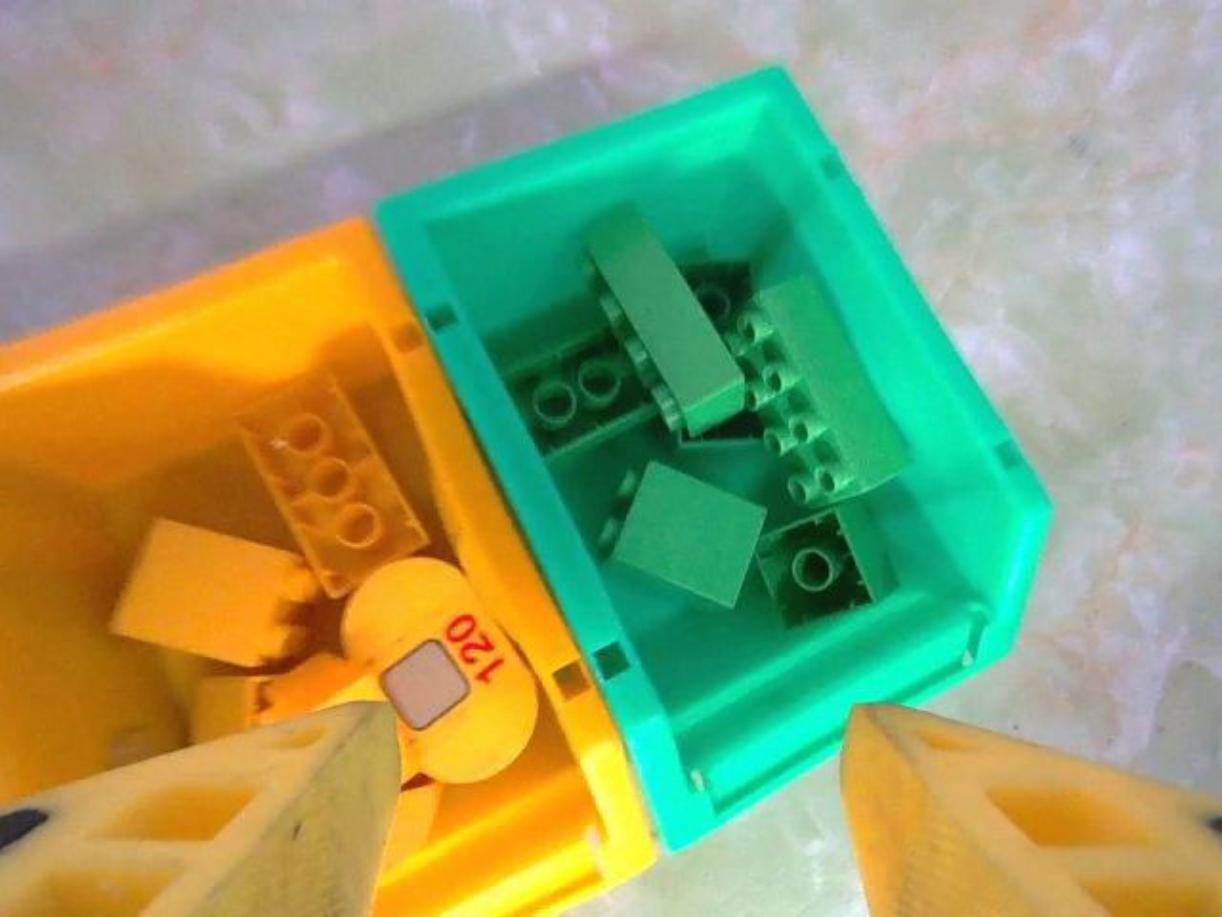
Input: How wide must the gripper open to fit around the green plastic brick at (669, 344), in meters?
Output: 0.025m
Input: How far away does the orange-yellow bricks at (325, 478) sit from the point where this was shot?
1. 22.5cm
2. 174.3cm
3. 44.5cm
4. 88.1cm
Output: 1
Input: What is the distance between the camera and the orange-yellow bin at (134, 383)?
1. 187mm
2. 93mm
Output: 1
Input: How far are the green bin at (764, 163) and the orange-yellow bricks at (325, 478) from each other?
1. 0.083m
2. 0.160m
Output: 2
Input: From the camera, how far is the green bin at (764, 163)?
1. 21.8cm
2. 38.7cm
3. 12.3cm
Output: 1
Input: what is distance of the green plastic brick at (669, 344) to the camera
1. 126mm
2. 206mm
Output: 2
